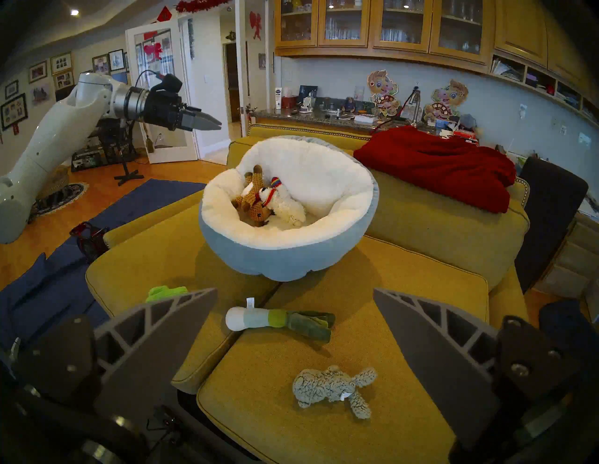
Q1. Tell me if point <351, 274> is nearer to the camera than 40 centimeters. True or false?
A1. false

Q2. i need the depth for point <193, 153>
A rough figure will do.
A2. 349 centimeters

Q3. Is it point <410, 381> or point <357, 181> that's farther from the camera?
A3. point <357, 181>

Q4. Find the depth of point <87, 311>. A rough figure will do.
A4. 119 centimeters

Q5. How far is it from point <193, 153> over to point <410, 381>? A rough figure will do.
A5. 390 centimeters

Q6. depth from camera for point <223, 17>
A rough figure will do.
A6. 299 centimeters

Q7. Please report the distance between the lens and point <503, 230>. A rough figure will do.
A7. 63 centimeters

